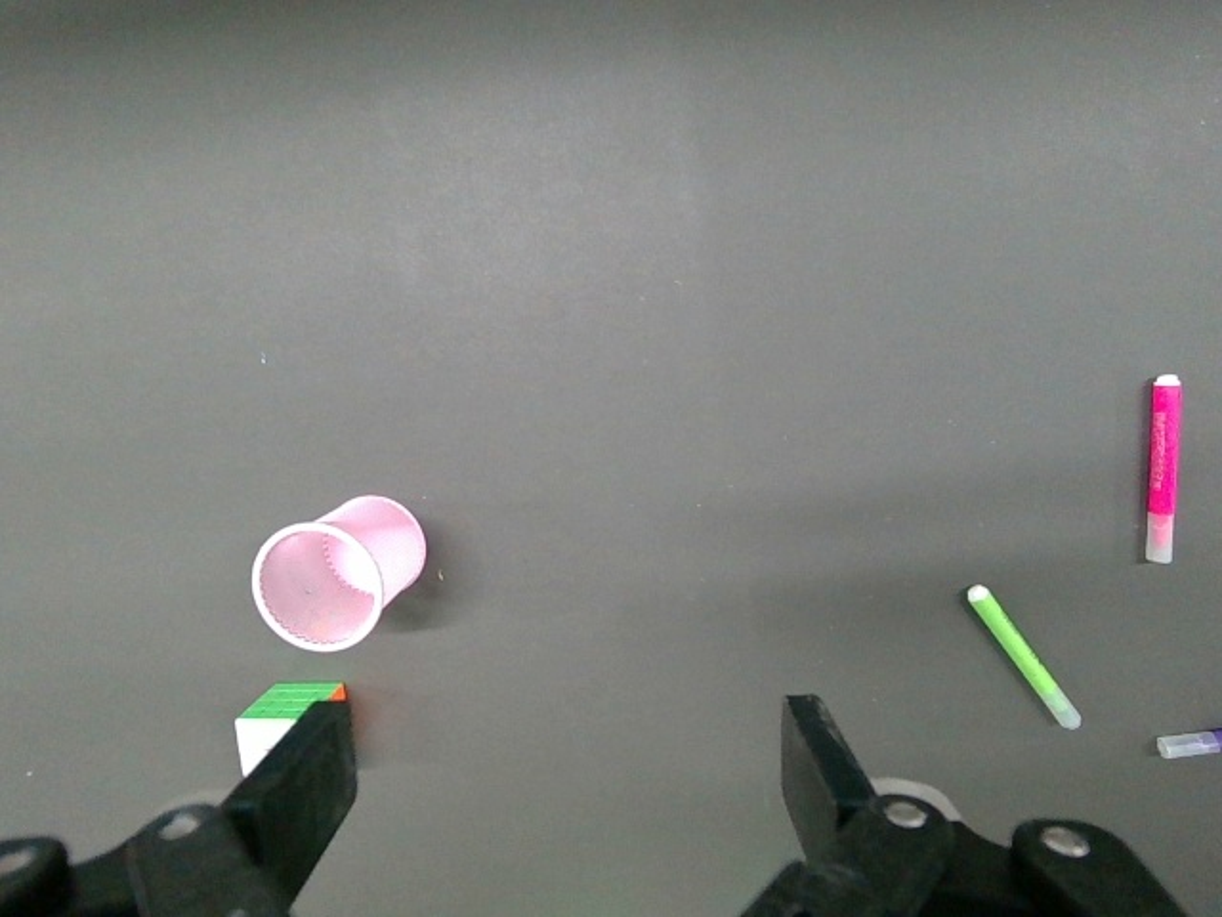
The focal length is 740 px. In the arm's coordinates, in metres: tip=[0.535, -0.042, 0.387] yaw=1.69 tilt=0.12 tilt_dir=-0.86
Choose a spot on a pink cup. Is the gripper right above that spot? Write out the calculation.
Pink cup: pixel (325, 577)
Going straight down, the gripper lands at: (657, 467)
Error right in the picture ≈ -0.244 m
Error up in the picture ≈ -0.075 m
Picture right, in the arm's axes = (cos(yaw), sin(yaw)) = (cos(1.69), sin(1.69)) = (-0.119, 0.993)
Picture up, in the arm's axes = (-sin(yaw), cos(yaw)) = (-0.993, -0.119)
Move = error right * picture right + error up * picture up = -0.244 * (-0.119, 0.993) + (-0.075) * (-0.993, -0.119) = (0.104, -0.233) m
Target = tip + move = (0.535, -0.042) + (0.104, -0.233) = (0.639, -0.275) m
Distance to move = sqrt(0.104^2 + (-0.233)^2) = 0.255 m
Lined up (within 0.02 m)? 0.255 >= 0.02, so no
